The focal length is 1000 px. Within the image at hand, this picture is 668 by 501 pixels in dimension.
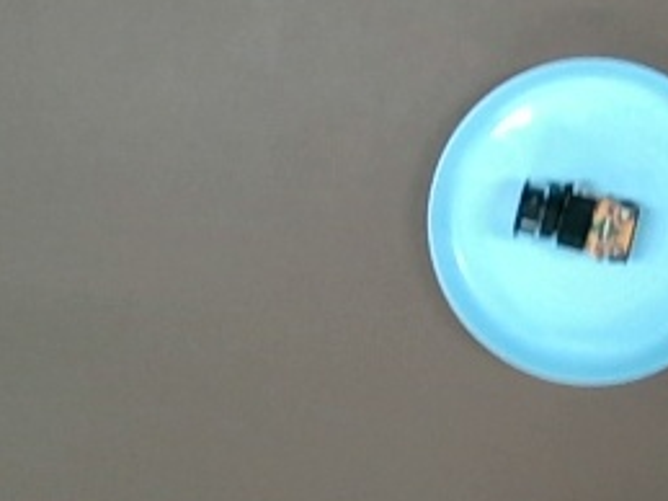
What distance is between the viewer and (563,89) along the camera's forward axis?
556mm

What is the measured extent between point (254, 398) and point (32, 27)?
26.8cm

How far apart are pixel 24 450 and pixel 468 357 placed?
0.976 feet

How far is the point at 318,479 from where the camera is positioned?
25.16 inches

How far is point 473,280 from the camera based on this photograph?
58.6cm

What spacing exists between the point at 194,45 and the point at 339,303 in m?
0.179

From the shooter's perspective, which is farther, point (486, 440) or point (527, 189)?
point (486, 440)

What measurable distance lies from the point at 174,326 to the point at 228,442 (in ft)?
0.264

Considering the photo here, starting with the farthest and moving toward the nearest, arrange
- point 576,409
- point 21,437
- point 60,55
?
point 21,437, point 60,55, point 576,409

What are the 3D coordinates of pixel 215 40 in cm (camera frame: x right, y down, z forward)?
(-7.0, -12.7, 61.9)

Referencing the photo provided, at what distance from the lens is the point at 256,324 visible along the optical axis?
0.636m

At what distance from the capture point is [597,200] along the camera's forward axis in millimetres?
541

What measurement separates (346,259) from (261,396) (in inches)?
4.05

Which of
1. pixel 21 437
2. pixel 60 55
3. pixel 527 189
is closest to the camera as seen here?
pixel 527 189

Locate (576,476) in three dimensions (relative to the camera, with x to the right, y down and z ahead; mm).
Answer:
(147, 137, 596)

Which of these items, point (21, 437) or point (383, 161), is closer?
point (383, 161)

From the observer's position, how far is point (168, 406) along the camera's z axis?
659 mm

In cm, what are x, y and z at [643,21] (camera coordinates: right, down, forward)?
(17.7, -13.1, 55.1)

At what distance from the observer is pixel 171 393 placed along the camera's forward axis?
657 millimetres

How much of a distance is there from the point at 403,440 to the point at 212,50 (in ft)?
0.867

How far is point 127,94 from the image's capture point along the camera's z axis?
2.095 feet

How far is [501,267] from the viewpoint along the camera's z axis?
0.584 m
